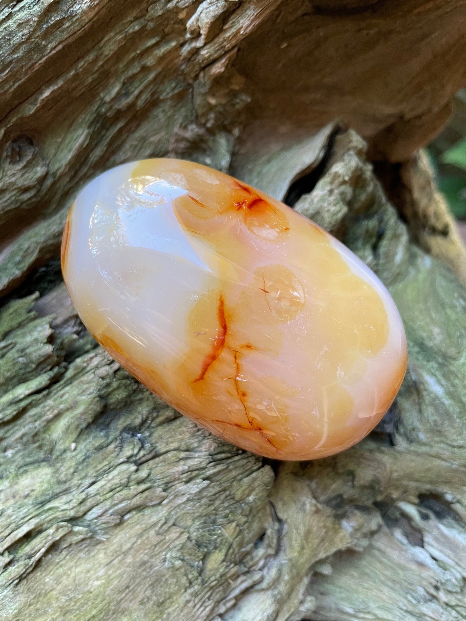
Q1. So how far away from us is the orange and white stone at (233, 308) in this picture?
A1. 4.1 in

Q2. How far does the camera sit from the point at (148, 332)?
A2. 4.2 in

Q3. Find the distance between the point at (120, 32) and the camera.
A3. 4.8 in

Q4. How far from the orange and white stone at (233, 308) is the point at (120, 32)?
A4. 2.6 in

